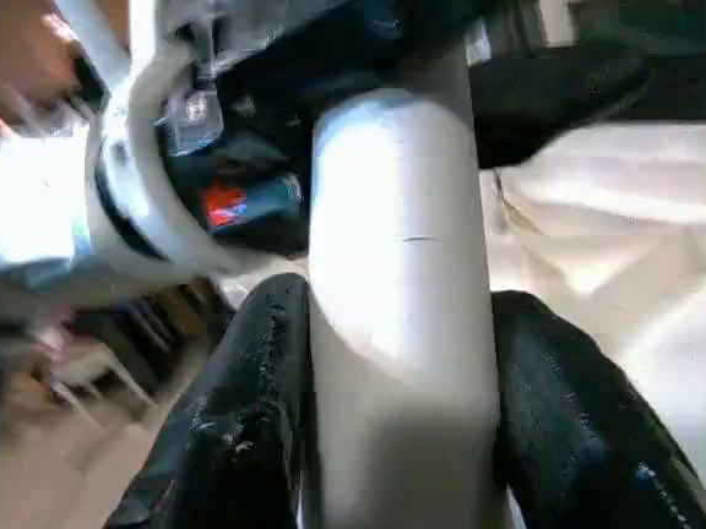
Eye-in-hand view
**Question:** How far is the leg at <395, 288> from me, looking through this camera (centimeters)?
**Answer:** 8.5 centimeters

**Question:** How far away does the surface at <386, 498> sit from the point where this was shot (centimeters)?
**Answer:** 7.6 centimeters

**Question:** How far is the surface at <457, 376> from the leg at <395, 288> (centimeters)?
**Answer:** 1.8 centimeters

**Question:** For this image, determine the depth of the surface at <459, 396>. [centimeters]
**Answer:** 7.8 centimeters

**Question:** Estimate depth: the surface at <457, 376>. [centimeters]
**Answer:** 7.9 centimeters

**Question:** If I'm looking through this camera, how far away is the surface at <390, 521> (centimeters)?
**Answer:** 7.5 centimeters

**Question:** Find the distance between the surface at <403, 442> and the camera. [centimeters]
**Answer:** 7.7 centimeters

